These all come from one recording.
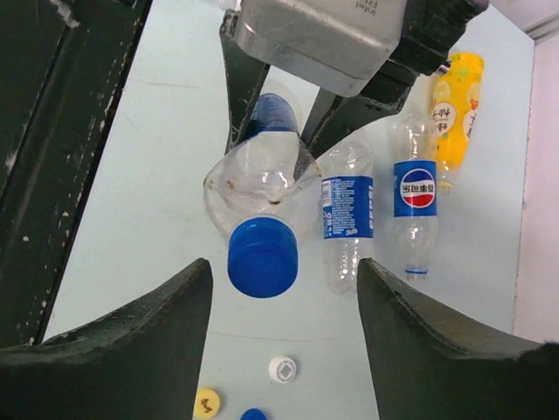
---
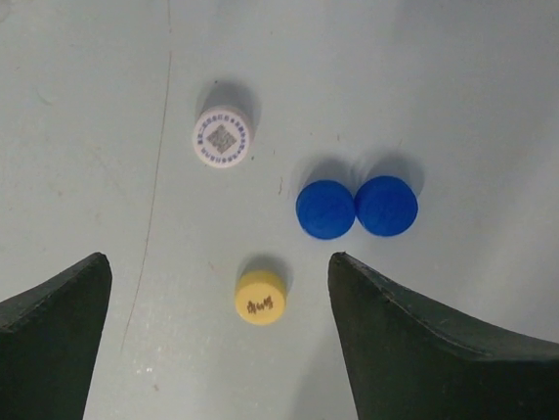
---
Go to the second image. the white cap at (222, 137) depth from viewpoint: 20.8 centimetres
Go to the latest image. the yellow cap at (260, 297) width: 2.9 centimetres
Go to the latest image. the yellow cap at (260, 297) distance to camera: 23.7 centimetres
